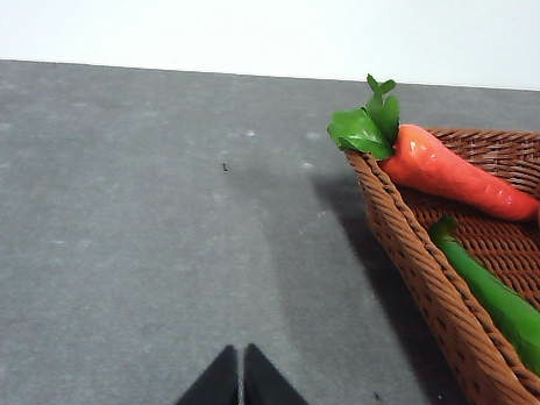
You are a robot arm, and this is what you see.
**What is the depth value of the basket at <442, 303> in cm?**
24.7

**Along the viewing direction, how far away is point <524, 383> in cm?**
20.2

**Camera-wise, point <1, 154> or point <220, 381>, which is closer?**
point <220, 381>

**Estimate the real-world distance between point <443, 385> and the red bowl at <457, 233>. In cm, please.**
not found

